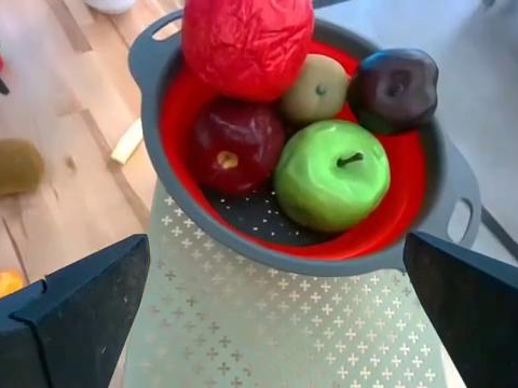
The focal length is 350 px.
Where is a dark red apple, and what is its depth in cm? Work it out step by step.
Position in the image: (236, 146)
Opposite edges: (227, 193), (243, 100)
Span in the image = sqrt((243 - 227)^2 + (193 - 100)^2) = 94 px
Physical span: about 6.0 cm
Depth = focal length * physical span / span in the image = 350 * 6.0 / 94 = 22.3 cm
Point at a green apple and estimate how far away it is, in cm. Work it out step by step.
Position in the image: (331, 176)
Opposite edges: (289, 217), (372, 134)
Span in the image = sqrt((372 - 289)^2 + (217 - 134)^2) = 117 px
Physical span: about 7.7 cm
Depth = focal length * physical span / span in the image = 350 * 7.7 / 117 = 23.0 cm
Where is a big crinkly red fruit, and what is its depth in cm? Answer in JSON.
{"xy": [246, 43], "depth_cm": 18.3}
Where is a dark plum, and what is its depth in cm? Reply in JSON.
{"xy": [399, 88], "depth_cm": 21.5}
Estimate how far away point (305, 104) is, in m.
0.235
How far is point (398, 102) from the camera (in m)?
0.216
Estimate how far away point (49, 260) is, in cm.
35.6
